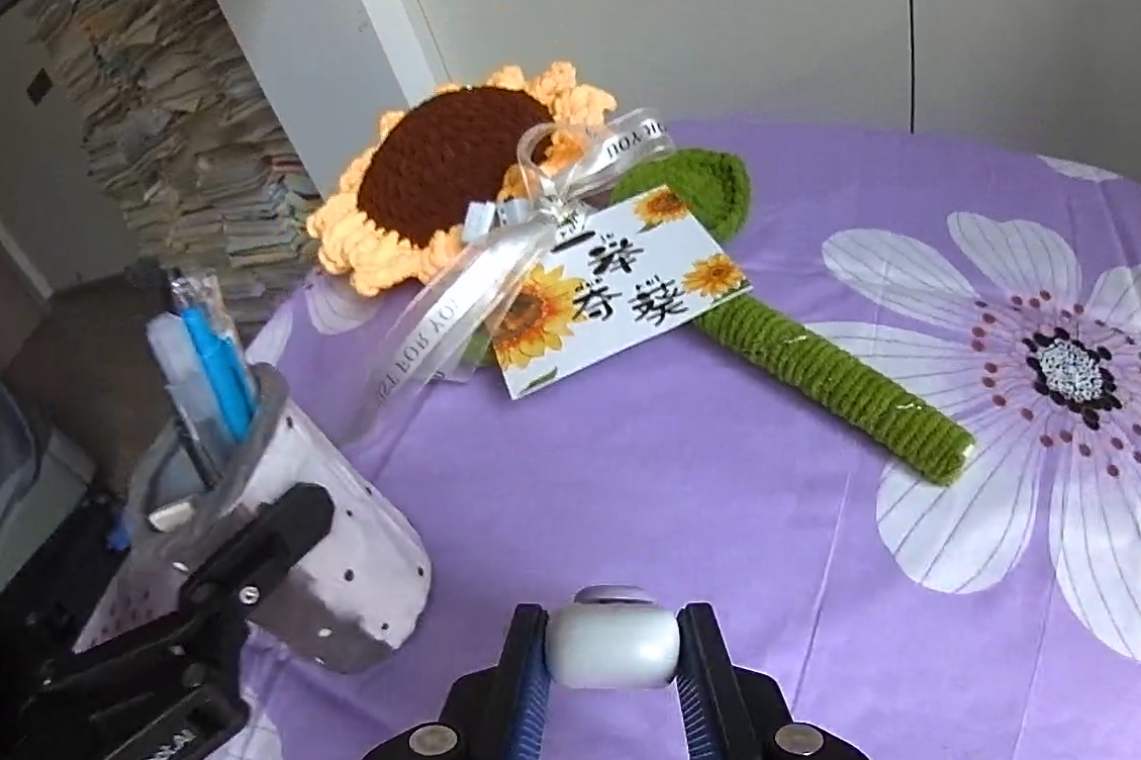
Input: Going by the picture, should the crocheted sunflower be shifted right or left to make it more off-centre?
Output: left
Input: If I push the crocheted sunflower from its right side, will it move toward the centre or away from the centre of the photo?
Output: away from the centre
